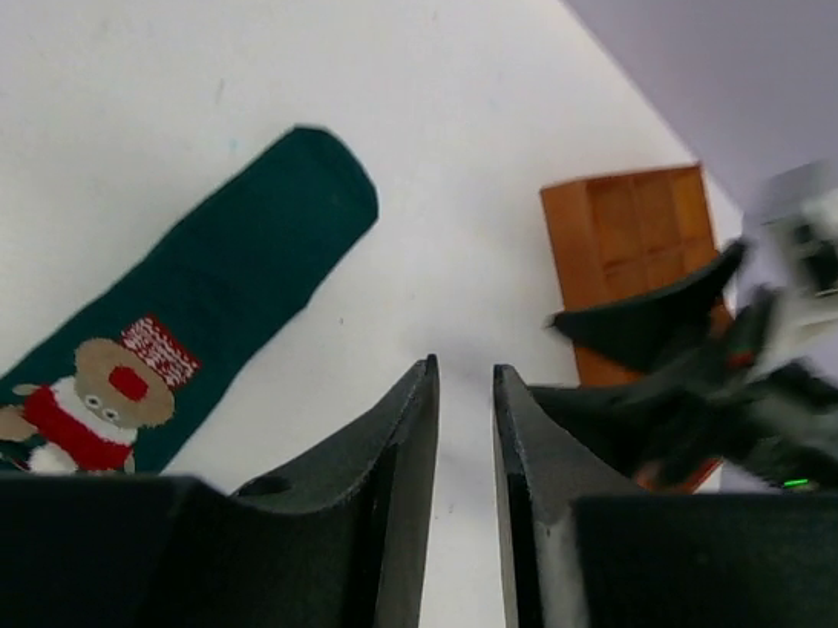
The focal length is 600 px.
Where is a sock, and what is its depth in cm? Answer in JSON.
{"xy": [117, 389], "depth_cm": 30.3}
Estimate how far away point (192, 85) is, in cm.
35.1
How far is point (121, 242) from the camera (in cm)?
31.8
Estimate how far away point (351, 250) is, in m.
0.42
